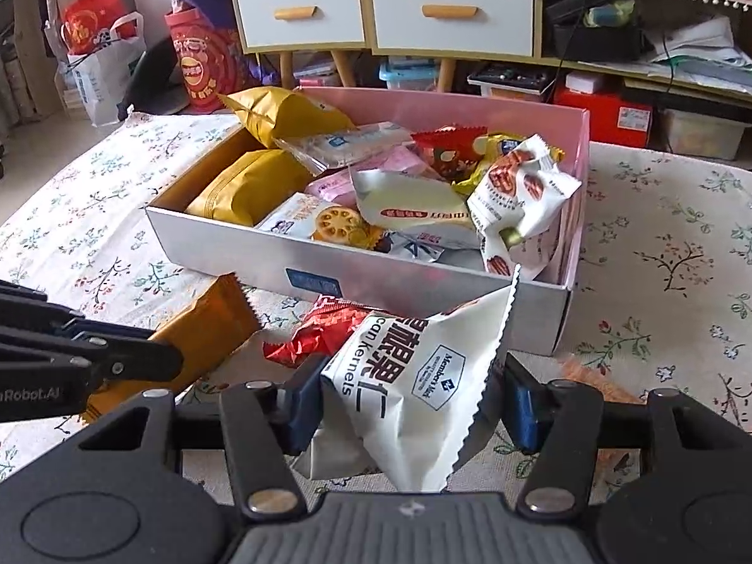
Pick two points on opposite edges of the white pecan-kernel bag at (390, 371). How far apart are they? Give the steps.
Physical size ≈ 4.5 cm
Endpoints: (329, 363), (501, 388)
Apparent size = sqrt((501 - 329)^2 + (388 - 363)^2) = 174 px
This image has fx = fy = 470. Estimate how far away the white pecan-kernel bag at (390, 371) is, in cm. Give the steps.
Depth = focal length * physical size / apparent size = 470 * 4.5 / 174 = 12.2 cm
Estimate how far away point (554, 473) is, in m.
0.062
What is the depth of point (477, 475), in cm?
17.6
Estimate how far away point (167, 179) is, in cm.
39.4
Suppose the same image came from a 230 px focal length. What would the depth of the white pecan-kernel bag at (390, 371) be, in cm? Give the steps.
Depth = focal length * physical size / apparent size = 230 * 4.5 / 174 = 5.9 cm
